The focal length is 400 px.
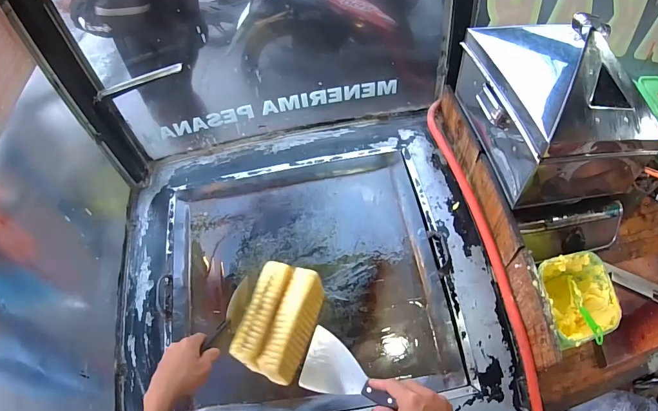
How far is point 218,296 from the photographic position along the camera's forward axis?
0.720 metres

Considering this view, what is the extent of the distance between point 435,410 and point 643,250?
66.5 centimetres

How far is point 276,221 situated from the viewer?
0.802m

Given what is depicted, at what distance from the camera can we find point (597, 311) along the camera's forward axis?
53.7 centimetres

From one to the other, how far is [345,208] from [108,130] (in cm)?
51.6

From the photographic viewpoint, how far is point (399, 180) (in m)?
0.828

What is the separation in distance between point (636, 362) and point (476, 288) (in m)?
0.384

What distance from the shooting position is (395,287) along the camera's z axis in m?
0.705

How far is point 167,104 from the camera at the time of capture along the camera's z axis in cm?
107.1

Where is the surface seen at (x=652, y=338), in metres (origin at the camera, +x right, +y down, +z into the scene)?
(0.641, 0.234, 0.548)

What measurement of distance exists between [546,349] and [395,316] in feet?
0.891

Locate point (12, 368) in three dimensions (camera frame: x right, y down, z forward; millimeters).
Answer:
(-946, 467, 831)

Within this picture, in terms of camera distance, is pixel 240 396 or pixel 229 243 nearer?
pixel 240 396

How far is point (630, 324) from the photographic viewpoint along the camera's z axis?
0.579 metres

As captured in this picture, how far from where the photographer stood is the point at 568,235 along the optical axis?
645mm

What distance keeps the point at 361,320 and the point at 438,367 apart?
0.159 meters

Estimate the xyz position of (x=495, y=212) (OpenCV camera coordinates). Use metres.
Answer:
(0.299, 0.008, 0.668)

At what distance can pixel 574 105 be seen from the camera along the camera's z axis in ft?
1.589

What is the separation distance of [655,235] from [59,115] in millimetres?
1758
